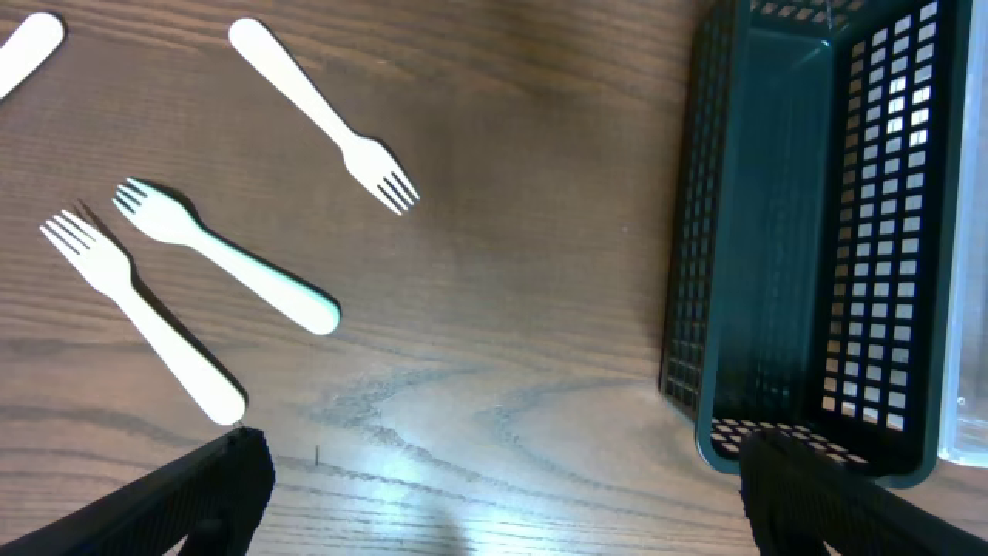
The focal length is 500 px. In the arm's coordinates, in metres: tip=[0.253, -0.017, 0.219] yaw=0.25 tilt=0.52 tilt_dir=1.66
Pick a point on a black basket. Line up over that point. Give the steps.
Black basket: at (818, 206)
Going straight down, the gripper lands at: (463, 349)
Offset right in the image ≈ 0.244 m
Offset up in the image ≈ 0.098 m
Image right, in the arm's axes = (cos(yaw), sin(yaw)) = (cos(0.25), sin(0.25)) = (0.969, 0.247)
Image up, in the arm's axes = (-sin(yaw), cos(yaw)) = (-0.247, 0.969)
Move = offset right × image right + offset up × image up = 0.244 × (0.969, 0.247) + 0.098 × (-0.247, 0.969) = (0.212, 0.155) m
Target = tip + move = (0.253, -0.017) + (0.212, 0.155) = (0.465, 0.138) m
Distance to move = √(0.212² + 0.155²) = 0.263 m
Lined up already (within 0.02 m)? 0.263 ≥ 0.02, so no
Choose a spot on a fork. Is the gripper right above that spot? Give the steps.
Fork: at (90, 252)
Going straight down, the gripper lands at: (463, 349)
Offset right in the image ≈ -0.229 m
Offset up in the image ≈ 0.060 m
Image right, in the arm's axes = (cos(yaw), sin(yaw)) = (cos(0.25), sin(0.25)) = (0.969, 0.247)
Image up, in the arm's axes = (-sin(yaw), cos(yaw)) = (-0.247, 0.969)
Move = offset right × image right + offset up × image up = -0.229 × (0.969, 0.247) + 0.060 × (-0.247, 0.969) = (-0.237, 0.002) m
Target = tip + move = (0.253, -0.017) + (-0.237, 0.002) = (0.016, -0.015) m
Distance to move = √((-0.237)² + 0.002²) = 0.237 m
Lined up (within 0.02 m)? 0.237 ≥ 0.02, so no
